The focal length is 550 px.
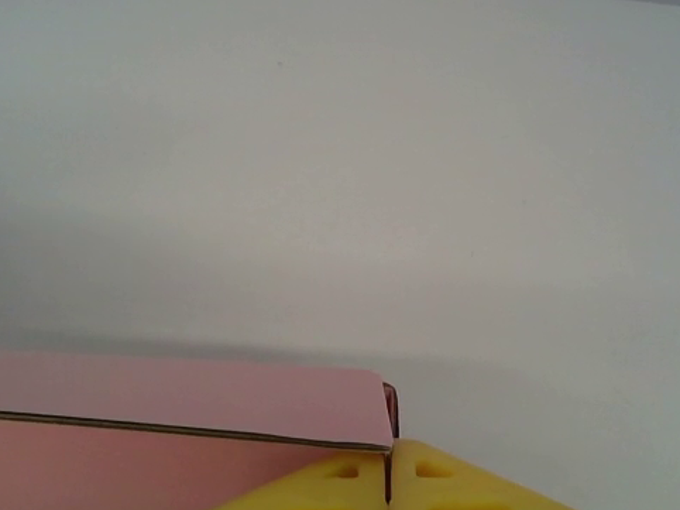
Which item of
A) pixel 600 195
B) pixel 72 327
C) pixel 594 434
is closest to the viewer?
pixel 594 434

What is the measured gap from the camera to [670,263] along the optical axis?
10.55 inches

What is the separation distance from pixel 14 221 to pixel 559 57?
0.370 meters

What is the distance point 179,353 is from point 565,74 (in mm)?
325

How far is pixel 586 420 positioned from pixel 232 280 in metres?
0.164

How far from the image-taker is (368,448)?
3.42 inches

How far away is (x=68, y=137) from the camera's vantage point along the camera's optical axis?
0.326 meters

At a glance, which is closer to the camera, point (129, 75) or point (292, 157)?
point (292, 157)

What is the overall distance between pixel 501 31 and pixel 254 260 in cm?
29.4

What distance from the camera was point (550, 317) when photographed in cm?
24.6

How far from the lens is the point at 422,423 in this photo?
0.696 ft

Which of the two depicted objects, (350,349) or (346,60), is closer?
(350,349)

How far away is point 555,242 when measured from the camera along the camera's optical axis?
0.908 ft

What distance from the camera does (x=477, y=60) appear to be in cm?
39.6

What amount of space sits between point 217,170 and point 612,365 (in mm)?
223

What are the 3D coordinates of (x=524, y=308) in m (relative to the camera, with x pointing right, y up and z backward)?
(0.085, -0.025, -0.248)

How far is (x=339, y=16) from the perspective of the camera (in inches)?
17.11

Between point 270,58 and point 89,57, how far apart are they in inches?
4.75

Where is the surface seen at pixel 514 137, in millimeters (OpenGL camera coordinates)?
(108, 73, -335)

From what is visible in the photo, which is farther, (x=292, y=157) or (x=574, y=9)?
(x=574, y=9)

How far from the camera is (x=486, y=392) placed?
0.221 meters

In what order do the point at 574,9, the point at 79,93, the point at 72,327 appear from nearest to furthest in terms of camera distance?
the point at 72,327
the point at 79,93
the point at 574,9

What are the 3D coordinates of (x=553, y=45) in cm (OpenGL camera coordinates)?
(16.5, 16.2, -41.3)
